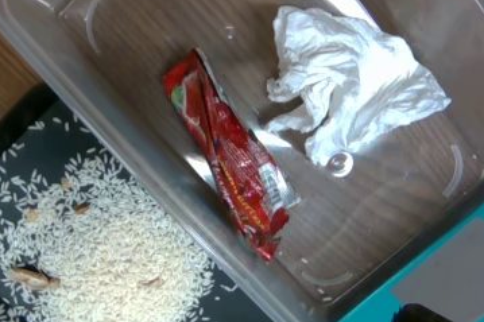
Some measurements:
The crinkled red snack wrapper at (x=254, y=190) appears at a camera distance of 29.0 centimeters.
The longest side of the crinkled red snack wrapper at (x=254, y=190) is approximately 13.1 centimeters.
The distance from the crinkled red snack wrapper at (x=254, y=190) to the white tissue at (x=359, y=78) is 9.5 centimeters.
